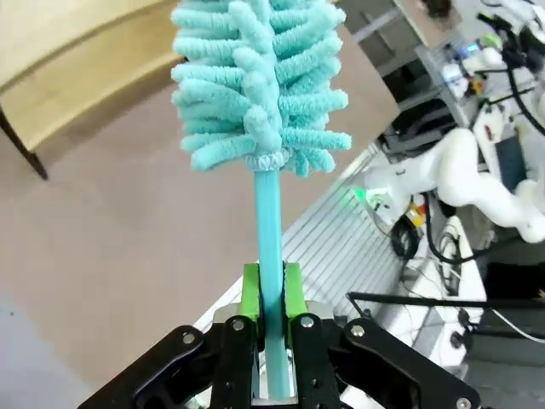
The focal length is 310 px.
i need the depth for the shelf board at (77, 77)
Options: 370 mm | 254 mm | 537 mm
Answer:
370 mm
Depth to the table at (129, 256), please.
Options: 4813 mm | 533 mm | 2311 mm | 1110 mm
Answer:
533 mm
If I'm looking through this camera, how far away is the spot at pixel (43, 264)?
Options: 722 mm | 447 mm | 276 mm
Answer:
447 mm
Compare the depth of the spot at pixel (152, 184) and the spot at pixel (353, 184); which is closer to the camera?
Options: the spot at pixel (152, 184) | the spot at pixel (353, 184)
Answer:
the spot at pixel (152, 184)
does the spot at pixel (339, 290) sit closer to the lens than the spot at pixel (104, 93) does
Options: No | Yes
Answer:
No
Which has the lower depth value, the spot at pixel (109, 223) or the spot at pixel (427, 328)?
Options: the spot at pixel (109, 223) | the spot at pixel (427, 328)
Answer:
the spot at pixel (109, 223)
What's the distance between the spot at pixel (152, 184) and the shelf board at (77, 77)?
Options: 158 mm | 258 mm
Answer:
258 mm
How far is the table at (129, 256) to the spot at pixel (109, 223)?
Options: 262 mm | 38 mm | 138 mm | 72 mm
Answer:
72 mm
